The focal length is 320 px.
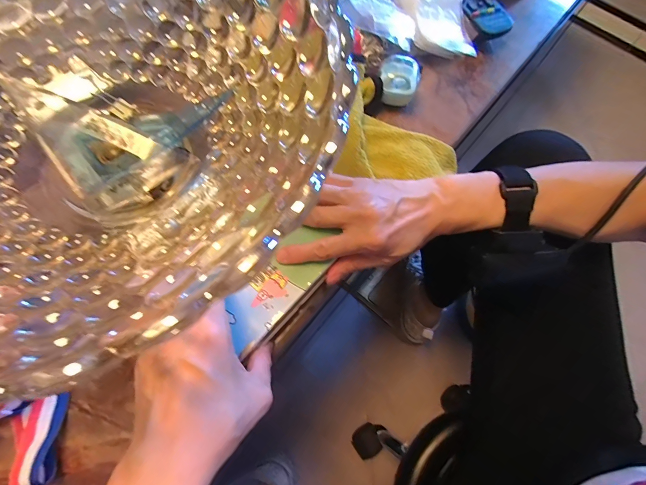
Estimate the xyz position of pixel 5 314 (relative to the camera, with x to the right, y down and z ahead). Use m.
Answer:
(-0.141, 0.032, 0.142)

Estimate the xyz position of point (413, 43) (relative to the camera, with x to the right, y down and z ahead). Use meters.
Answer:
(0.103, -0.228, 0.367)

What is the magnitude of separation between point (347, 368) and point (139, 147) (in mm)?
599

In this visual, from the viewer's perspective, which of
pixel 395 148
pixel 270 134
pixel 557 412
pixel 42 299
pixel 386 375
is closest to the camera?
pixel 42 299

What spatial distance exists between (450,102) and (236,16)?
0.267 metres

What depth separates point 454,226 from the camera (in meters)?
0.265

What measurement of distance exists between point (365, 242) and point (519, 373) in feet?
1.150

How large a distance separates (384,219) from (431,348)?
511 millimetres

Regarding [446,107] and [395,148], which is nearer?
[395,148]

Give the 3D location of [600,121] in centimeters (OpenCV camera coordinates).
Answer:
(93.6, -40.7, 107.7)

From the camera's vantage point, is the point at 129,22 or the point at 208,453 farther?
the point at 129,22

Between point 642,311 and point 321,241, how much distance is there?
85.0 cm

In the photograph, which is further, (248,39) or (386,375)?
(386,375)

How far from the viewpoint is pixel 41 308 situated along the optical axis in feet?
0.480

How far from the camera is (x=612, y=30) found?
43.37 inches

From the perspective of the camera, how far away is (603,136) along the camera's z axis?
1.104m

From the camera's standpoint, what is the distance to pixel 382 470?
0.597 meters

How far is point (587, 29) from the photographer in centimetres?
108.2

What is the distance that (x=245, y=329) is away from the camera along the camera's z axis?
0.246m

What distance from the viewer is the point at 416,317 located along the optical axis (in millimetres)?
608

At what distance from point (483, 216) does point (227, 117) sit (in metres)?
0.209

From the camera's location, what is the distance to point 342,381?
66.8cm

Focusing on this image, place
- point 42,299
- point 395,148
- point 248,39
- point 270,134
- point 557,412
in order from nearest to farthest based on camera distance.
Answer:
point 42,299
point 270,134
point 248,39
point 395,148
point 557,412
